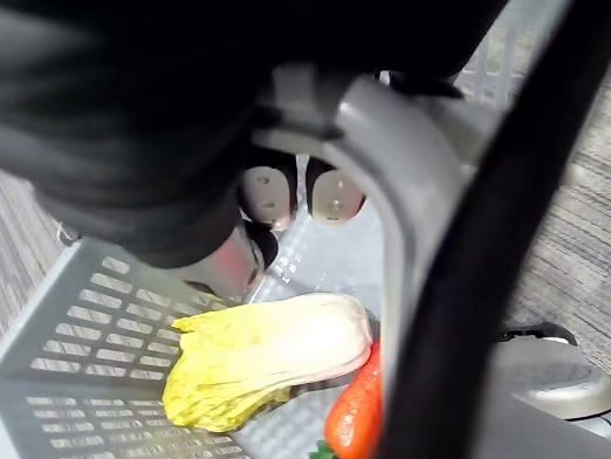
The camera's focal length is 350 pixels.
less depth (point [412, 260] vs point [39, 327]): Point [412, 260].
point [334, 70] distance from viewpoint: 6.3 cm.
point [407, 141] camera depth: 6.3 cm.
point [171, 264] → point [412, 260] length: 5.5 cm.
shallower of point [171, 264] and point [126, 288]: Point [171, 264].
